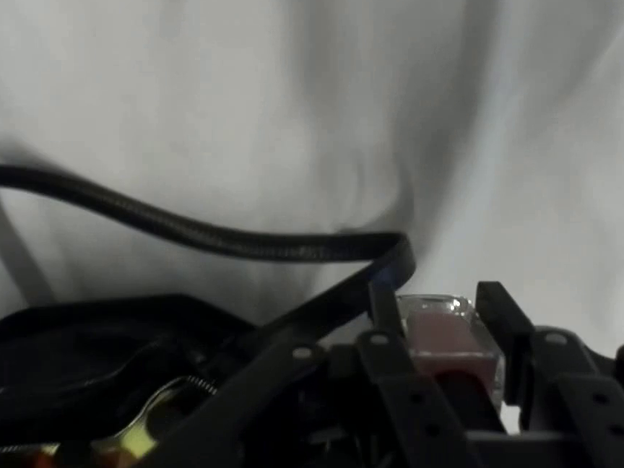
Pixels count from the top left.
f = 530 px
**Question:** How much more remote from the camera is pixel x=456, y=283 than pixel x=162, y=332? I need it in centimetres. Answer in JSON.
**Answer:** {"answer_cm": 6.0}

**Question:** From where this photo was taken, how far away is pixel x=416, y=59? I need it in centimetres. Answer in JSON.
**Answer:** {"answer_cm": 24.4}

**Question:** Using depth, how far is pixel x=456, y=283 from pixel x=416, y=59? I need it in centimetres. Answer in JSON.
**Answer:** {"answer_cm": 12.7}

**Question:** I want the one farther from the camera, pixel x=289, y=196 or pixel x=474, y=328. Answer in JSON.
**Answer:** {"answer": "pixel x=289, y=196"}

